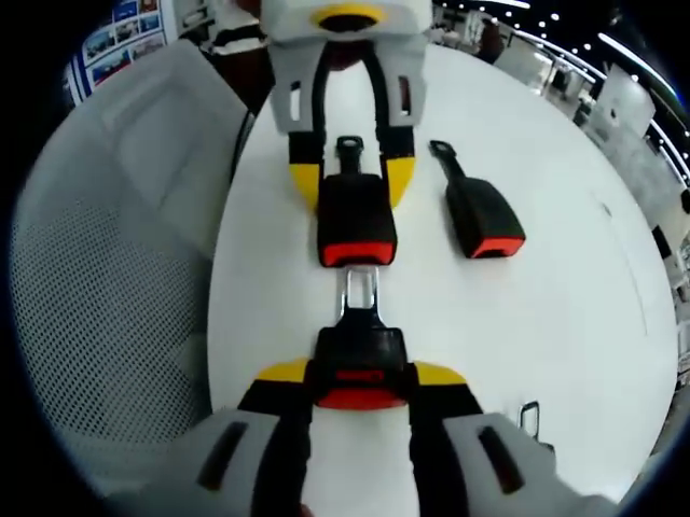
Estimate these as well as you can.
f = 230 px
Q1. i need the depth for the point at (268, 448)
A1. 4 centimetres

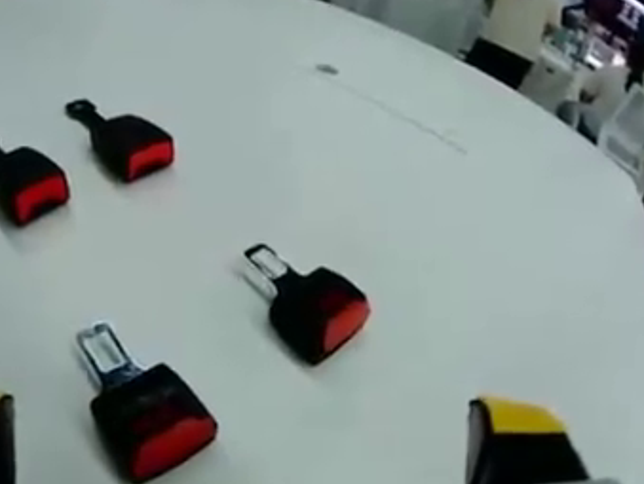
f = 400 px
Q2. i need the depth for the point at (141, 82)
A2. 42 centimetres

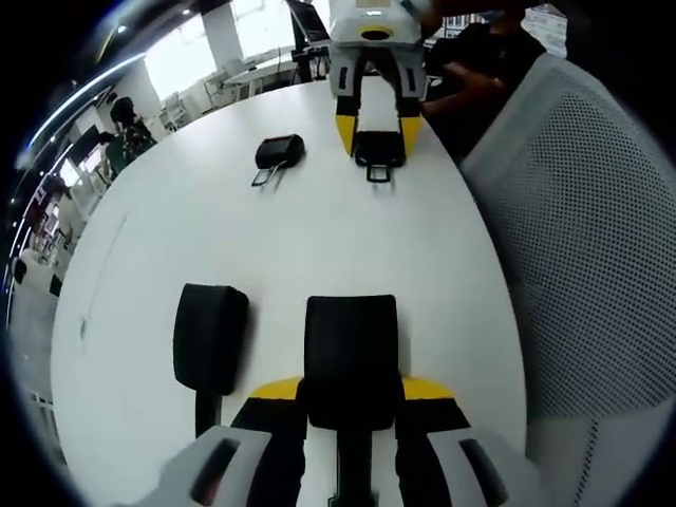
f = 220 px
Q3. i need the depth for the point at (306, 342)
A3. 10 centimetres

